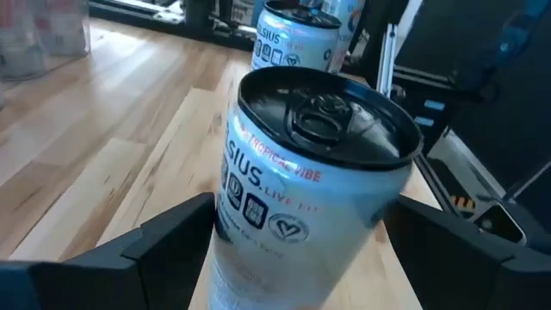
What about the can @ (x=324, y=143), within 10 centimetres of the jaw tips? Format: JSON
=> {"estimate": true}
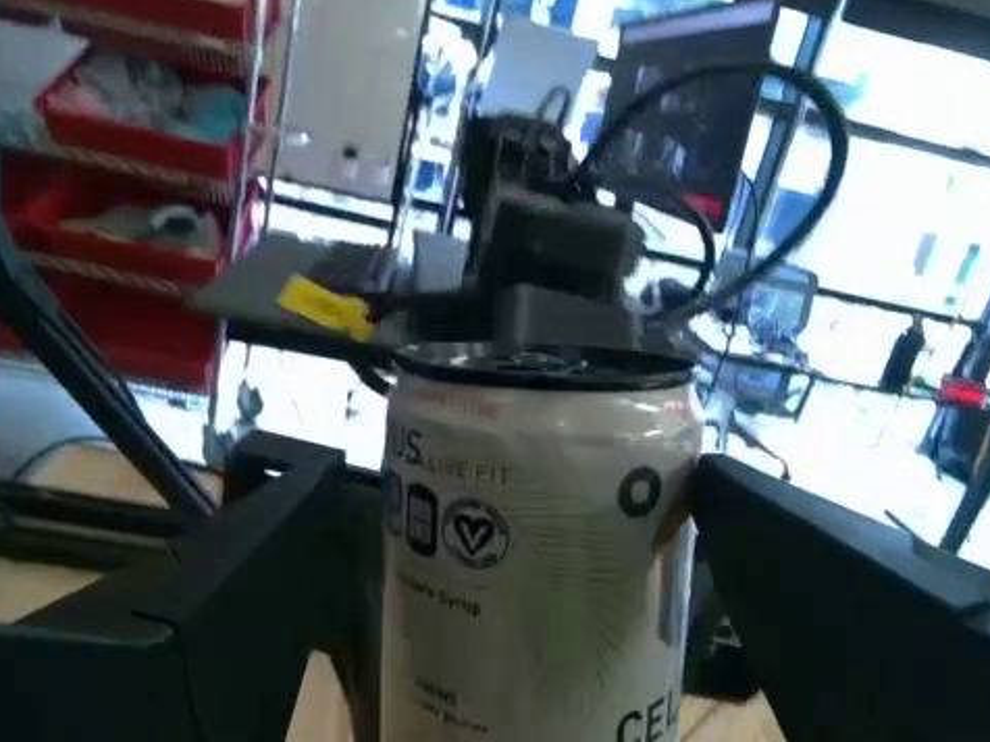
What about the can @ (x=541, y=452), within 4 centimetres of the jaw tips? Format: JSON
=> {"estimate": true}
